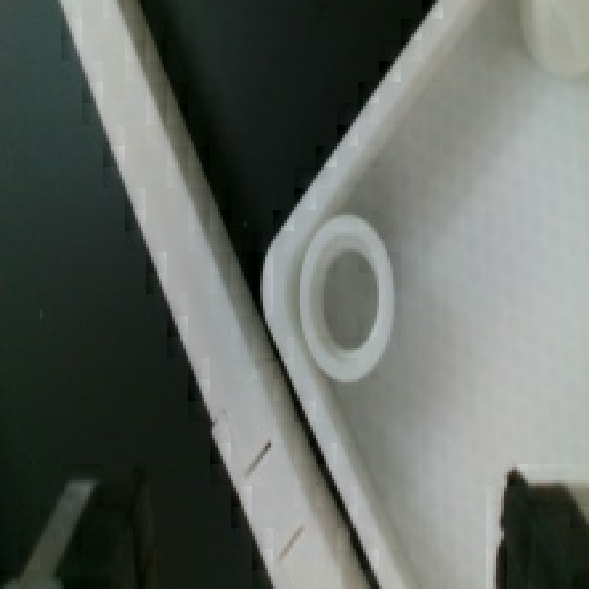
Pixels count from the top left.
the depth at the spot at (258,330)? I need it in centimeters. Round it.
18cm
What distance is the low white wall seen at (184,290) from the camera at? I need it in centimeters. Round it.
16cm
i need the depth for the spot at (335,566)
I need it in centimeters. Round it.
15cm
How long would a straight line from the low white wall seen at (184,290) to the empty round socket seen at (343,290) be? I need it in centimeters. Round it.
6cm
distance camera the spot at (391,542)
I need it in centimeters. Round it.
15cm
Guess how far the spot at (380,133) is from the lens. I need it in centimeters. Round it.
15cm
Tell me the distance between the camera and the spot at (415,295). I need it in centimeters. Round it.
17cm
